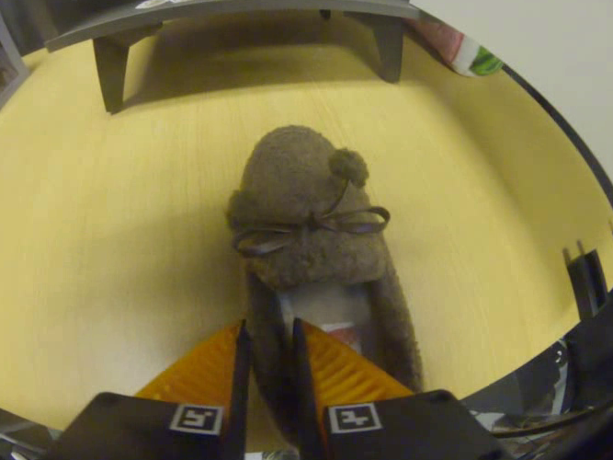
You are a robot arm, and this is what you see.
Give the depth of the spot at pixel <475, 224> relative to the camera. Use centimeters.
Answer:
About 23.9 cm
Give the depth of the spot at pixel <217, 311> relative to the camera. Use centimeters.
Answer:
About 18.6 cm
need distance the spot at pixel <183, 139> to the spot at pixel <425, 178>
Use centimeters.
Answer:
About 22.3 cm
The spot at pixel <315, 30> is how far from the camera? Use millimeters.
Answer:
About 362 mm
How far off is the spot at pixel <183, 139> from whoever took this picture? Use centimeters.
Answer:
About 24.3 cm
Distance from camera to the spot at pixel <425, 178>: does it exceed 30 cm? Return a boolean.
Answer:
False
